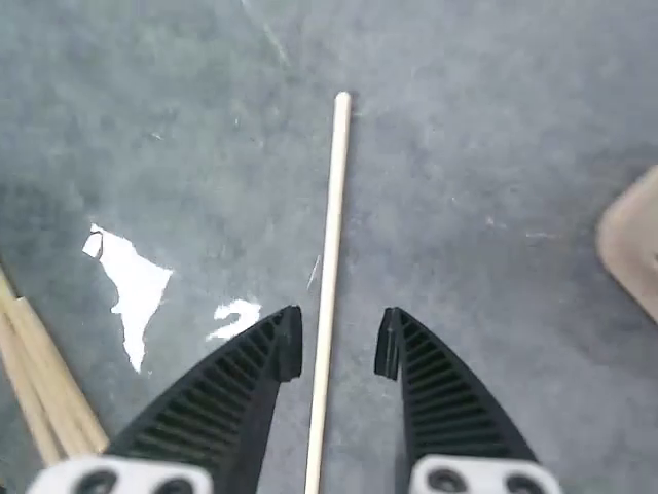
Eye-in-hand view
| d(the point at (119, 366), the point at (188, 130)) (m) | 0.105 |
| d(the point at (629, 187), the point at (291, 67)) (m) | 0.143 |
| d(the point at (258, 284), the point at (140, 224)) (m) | 0.055 |
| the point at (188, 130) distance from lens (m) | 0.190 |
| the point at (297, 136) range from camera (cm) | 18.9 |
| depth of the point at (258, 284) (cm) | 19.4 |
